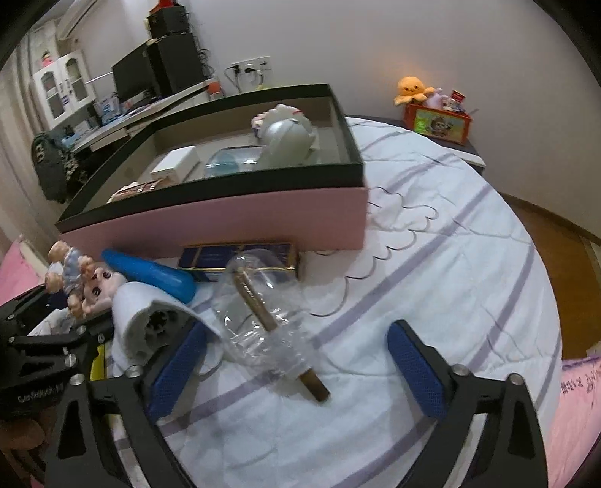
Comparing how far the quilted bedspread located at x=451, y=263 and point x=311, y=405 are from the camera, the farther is the quilted bedspread located at x=451, y=263.
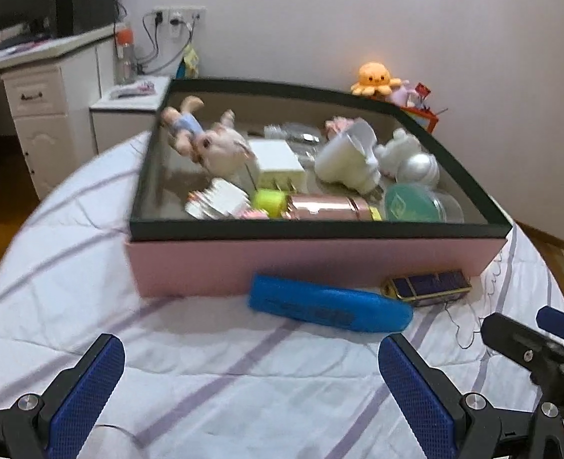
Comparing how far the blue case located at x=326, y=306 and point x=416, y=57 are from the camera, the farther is point x=416, y=57.
